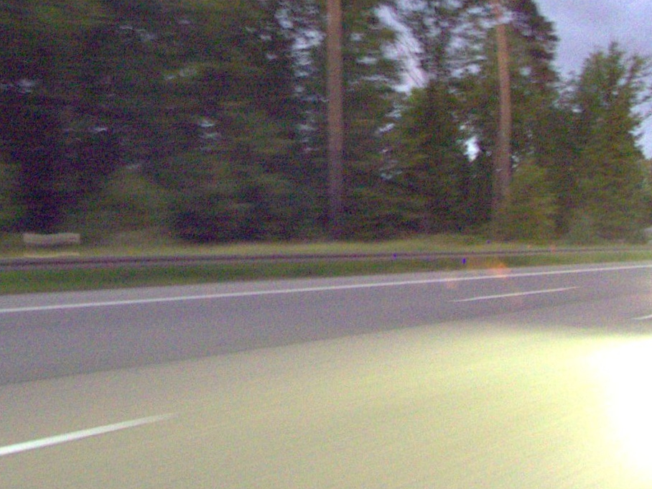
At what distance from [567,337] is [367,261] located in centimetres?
1687

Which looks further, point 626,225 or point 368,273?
point 626,225

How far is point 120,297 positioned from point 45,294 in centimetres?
186

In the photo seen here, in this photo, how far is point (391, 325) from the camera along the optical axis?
1169 centimetres

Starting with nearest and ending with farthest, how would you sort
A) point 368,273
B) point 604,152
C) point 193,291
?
point 193,291, point 368,273, point 604,152

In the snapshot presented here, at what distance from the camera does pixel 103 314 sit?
11960 mm

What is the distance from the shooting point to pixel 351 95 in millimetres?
59635

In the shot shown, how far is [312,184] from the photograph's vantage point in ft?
175

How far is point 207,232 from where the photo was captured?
135 ft

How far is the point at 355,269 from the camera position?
2686 cm

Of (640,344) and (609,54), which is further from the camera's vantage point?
(609,54)

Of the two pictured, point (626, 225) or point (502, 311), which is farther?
point (626, 225)

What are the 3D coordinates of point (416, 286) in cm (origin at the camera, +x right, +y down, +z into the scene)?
(237, 110, 2032)

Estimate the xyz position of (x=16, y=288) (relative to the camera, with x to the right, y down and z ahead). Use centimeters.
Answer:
(-719, 101, 1573)

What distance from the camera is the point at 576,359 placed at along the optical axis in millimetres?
9171

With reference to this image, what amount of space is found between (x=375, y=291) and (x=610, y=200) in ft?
244

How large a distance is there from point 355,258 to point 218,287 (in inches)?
327

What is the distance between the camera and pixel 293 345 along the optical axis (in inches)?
369

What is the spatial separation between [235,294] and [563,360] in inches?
351

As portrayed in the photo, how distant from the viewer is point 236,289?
708 inches

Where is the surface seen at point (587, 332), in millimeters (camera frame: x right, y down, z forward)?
(3878, 1271, 11790)

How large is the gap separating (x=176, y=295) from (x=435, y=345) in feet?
25.1

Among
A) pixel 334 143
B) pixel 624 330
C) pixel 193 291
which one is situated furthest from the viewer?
pixel 334 143
